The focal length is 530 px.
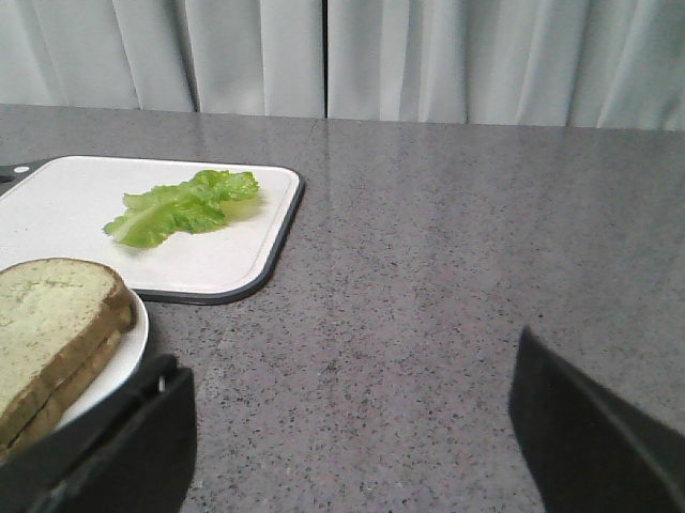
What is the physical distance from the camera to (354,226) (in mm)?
517

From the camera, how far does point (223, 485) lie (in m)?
0.290

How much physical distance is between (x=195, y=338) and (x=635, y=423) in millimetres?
343

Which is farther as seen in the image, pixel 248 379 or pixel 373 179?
pixel 373 179

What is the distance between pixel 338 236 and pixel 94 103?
1.696 feet

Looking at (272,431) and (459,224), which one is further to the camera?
(459,224)

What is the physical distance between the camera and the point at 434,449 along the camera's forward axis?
0.308 meters

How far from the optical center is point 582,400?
0.087 meters

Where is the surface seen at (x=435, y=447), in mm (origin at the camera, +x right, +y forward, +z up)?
(56, 309, -119)

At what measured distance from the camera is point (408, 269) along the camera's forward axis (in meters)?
0.455

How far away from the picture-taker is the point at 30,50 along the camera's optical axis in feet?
2.511

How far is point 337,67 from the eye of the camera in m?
0.731

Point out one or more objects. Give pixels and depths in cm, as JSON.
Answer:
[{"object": "lettuce", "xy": [181, 207], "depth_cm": 50.5}, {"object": "cutting board", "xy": [64, 215], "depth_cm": 52.5}]

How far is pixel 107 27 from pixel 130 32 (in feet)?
0.114

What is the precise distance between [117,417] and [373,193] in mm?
501

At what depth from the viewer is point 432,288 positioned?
1.428 feet

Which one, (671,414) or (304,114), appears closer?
(671,414)

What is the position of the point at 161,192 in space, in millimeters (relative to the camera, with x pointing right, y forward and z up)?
(-177, 526, 51)
